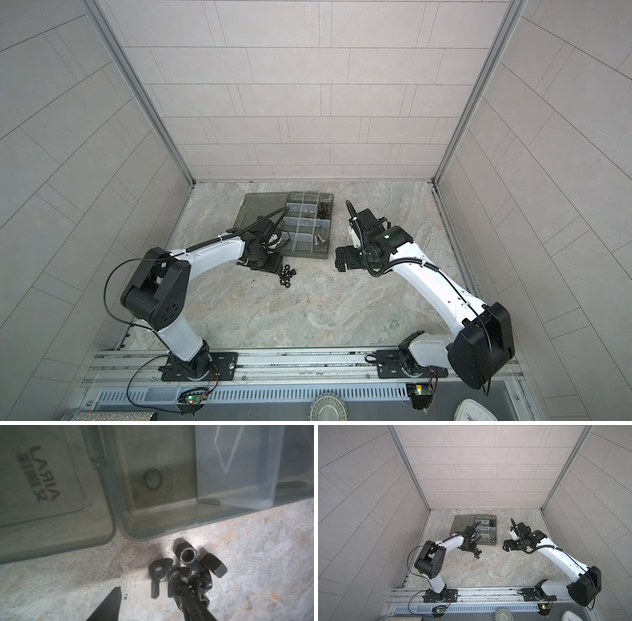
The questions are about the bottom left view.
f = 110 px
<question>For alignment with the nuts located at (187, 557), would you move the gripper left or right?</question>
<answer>right</answer>
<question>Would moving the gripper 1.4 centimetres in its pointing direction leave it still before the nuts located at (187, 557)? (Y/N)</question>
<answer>Y</answer>
